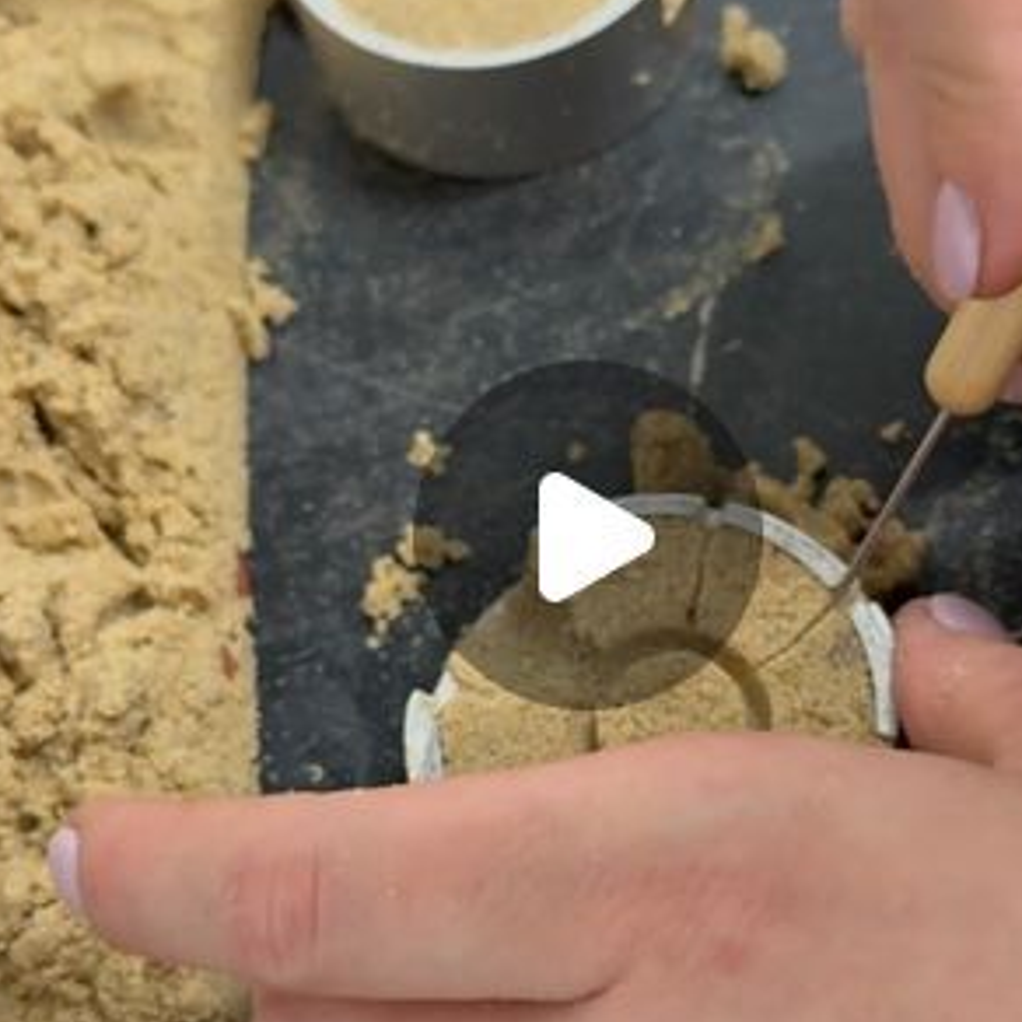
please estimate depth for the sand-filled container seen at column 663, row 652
41.7 centimeters
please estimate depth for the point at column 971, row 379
38.5 centimeters
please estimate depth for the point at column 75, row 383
43.8 centimeters
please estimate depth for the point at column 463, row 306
47.6 centimeters
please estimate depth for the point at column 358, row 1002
35.6 centimeters
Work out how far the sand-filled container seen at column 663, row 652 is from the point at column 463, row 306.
8.0 centimeters
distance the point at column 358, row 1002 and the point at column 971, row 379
10.0 centimeters
